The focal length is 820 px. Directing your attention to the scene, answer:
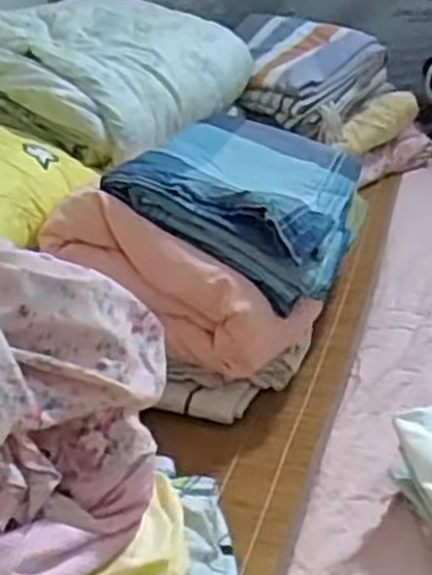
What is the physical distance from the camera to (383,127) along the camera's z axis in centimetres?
164.8

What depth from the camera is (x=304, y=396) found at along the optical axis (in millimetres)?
1002

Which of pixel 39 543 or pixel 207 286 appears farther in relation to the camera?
pixel 207 286

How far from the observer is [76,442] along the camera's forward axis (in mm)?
622

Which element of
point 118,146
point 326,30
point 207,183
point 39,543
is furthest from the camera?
point 326,30

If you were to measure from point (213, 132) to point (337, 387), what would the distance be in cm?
42.0

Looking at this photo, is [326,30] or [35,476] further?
[326,30]

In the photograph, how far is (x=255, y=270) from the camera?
3.093 ft

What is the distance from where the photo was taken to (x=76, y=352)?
0.629m

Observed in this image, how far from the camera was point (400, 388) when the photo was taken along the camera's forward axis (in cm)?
99.5

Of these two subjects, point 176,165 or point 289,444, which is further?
point 176,165

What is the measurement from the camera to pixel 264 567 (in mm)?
772

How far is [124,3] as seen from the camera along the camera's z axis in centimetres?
148.0

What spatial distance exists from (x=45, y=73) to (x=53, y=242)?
1.053 ft

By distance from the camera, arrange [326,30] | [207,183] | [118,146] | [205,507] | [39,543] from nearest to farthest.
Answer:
[39,543] < [205,507] < [207,183] < [118,146] < [326,30]

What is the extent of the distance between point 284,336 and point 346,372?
0.336 feet

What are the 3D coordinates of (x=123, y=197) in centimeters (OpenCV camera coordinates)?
(-10.7, -10.4, 94.3)

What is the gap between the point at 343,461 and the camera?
89.1 centimetres

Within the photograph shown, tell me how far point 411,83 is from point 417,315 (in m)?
0.752

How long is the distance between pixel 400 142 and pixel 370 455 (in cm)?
94.4

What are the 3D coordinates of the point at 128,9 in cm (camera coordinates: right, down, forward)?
(-16.2, -51.3, 147.0)

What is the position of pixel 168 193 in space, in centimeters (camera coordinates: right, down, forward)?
(-5.5, -11.0, 94.8)

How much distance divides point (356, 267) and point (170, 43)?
50.2cm
